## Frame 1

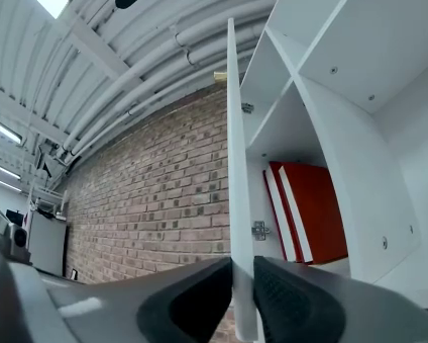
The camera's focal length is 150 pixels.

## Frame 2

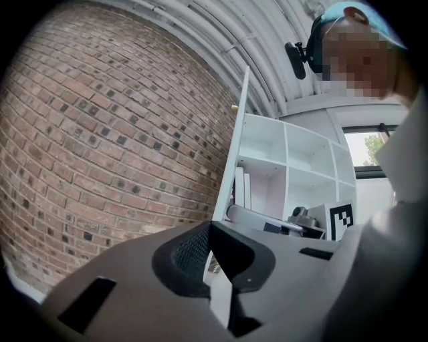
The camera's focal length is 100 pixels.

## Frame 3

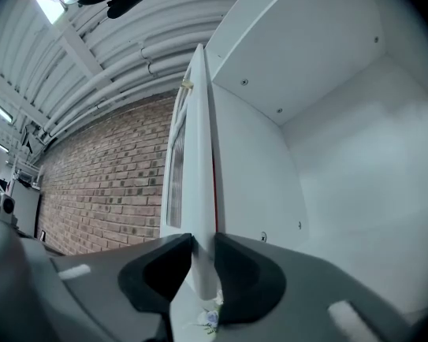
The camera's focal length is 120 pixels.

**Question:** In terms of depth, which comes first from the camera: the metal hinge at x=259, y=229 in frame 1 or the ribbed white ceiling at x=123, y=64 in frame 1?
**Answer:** The metal hinge

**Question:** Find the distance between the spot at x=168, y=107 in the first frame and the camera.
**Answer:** 140.5 cm

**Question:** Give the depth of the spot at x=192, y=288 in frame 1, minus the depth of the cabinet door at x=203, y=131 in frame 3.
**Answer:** -7.1 cm

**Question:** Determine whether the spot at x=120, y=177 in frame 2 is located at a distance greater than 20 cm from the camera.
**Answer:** Yes

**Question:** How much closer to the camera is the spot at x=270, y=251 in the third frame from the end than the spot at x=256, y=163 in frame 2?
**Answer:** 19.8 cm

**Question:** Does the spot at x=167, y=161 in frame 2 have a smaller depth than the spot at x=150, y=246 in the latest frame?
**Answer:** No

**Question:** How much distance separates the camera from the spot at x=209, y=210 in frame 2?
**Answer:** 70.0 cm

